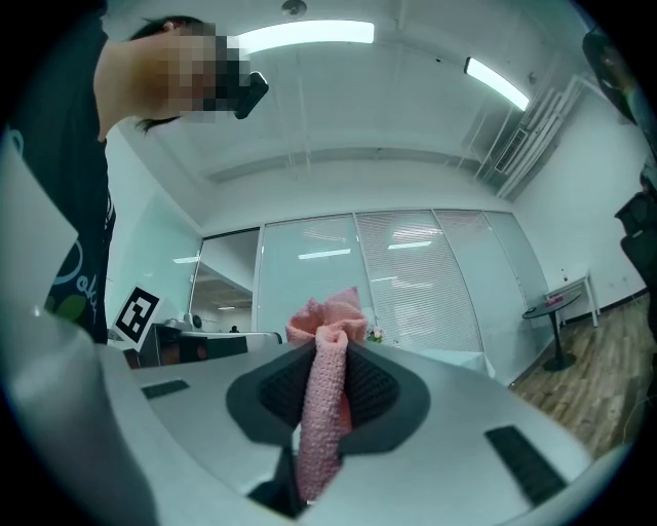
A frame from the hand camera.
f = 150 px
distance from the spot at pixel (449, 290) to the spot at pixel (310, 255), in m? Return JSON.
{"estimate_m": 1.524}

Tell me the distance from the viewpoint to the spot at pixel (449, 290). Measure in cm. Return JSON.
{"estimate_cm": 139.9}

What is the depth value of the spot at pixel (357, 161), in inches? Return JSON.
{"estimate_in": 92.5}

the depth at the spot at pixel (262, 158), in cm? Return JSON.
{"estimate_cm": 196.4}

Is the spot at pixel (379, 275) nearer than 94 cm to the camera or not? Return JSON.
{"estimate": false}

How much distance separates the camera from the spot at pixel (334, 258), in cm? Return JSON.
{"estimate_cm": 159.4}

